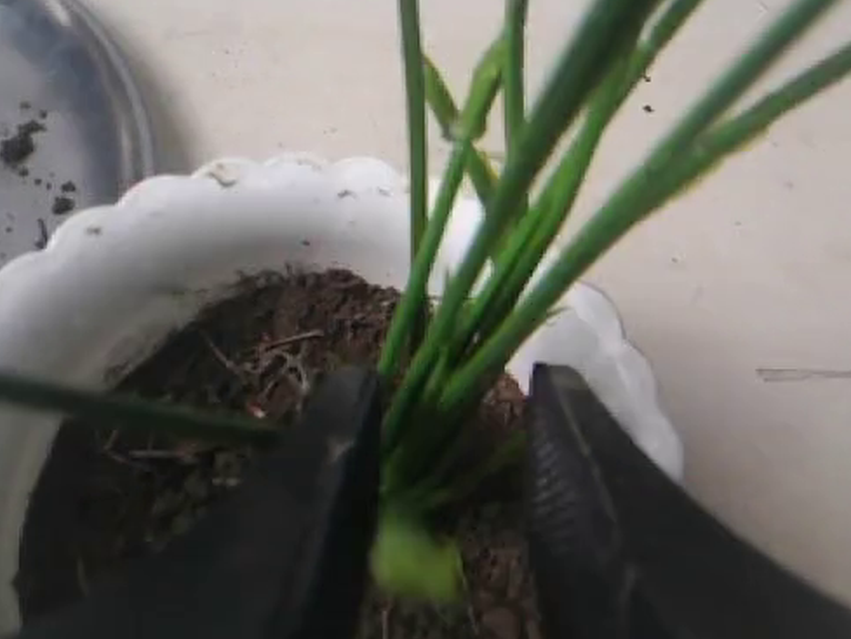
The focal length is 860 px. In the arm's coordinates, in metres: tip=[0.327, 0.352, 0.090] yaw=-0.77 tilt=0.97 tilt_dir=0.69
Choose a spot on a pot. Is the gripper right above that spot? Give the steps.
Pot: at (117, 255)
Spot straight below the gripper: (375, 578)
Gap right in the image ≈ -0.057 m
Gap up in the image ≈ 0.036 m
Image right, in the arm's axes = (cos(yaw), sin(yaw)) = (cos(-0.77), sin(-0.77)) = (0.718, -0.696)
Image up, in the arm's axes = (-sin(yaw), cos(yaw)) = (0.696, 0.718)
Move = gap right * image right + gap up * image up = -0.057 * (0.718, -0.696) + 0.036 * (0.696, 0.718) = (-0.016, 0.066) m
New position = tip + move = (0.327, 0.352) + (-0.016, 0.066) = (0.311, 0.418) m
Length of the move = sqrt((-0.016)^2 + 0.066^2) = 0.068 m
Lined up (within 0.02 m)? 0.068 >= 0.02, so no
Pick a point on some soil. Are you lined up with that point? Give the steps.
Soil: at (216, 364)
Spot straight below the gripper: (375, 578)
Gap right in the image ≈ -0.039 m
Gap up in the image ≈ 0.025 m
Image right, in the arm's axes = (cos(yaw), sin(yaw)) = (cos(-0.77), sin(-0.77)) = (0.718, -0.696)
Image up, in the arm's axes = (-sin(yaw), cos(yaw)) = (0.696, 0.718)
Move = gap right * image right + gap up * image up = -0.039 * (0.718, -0.696) + 0.025 * (0.696, 0.718) = (-0.011, 0.045) m
New position = tip + move = (0.327, 0.352) + (-0.011, 0.045) = (0.316, 0.397) m
Length of the move = sqrt((-0.011)^2 + 0.045^2) = 0.046 m
Lined up (within 0.02 m)? 0.046 >= 0.02, so no
